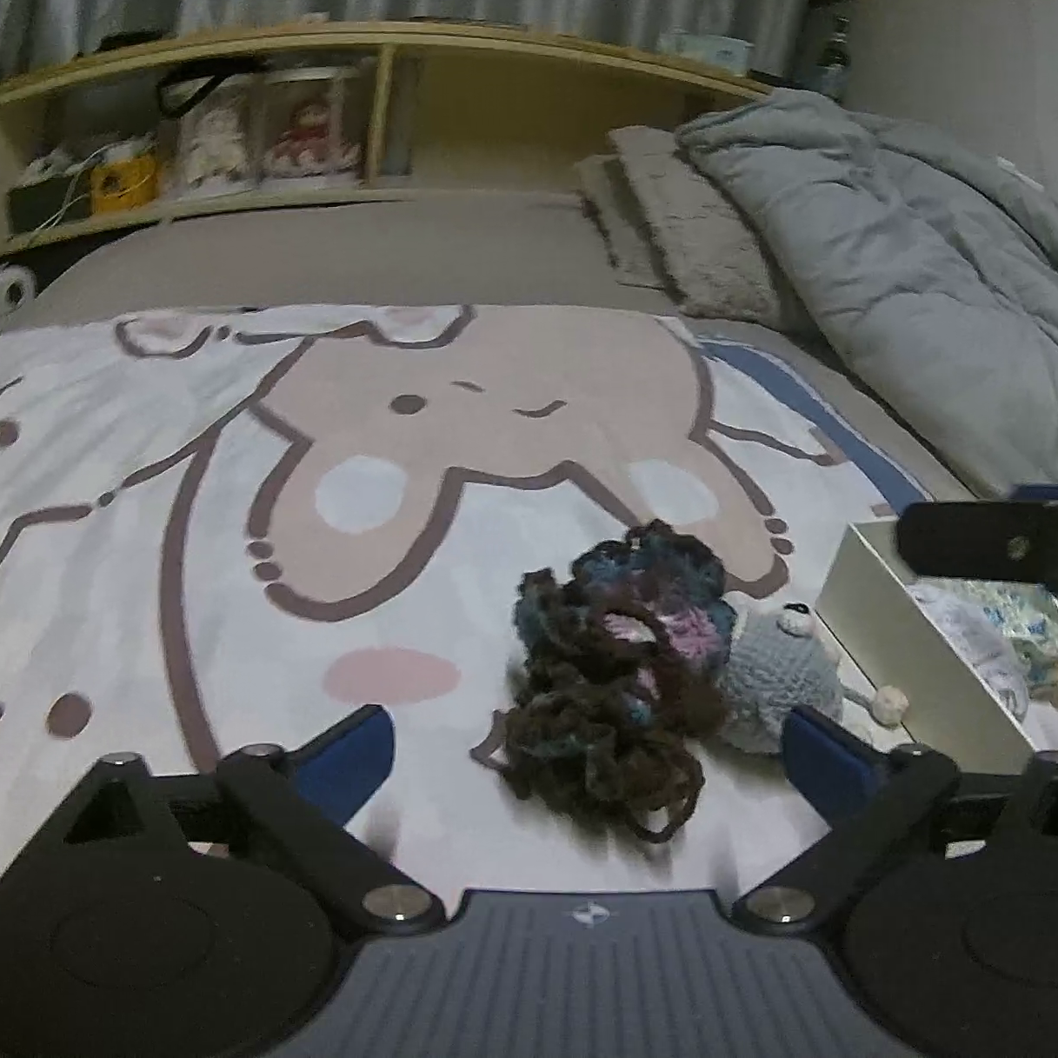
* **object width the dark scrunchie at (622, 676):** 2.5 inches.
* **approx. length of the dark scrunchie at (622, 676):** 3.8 inches.
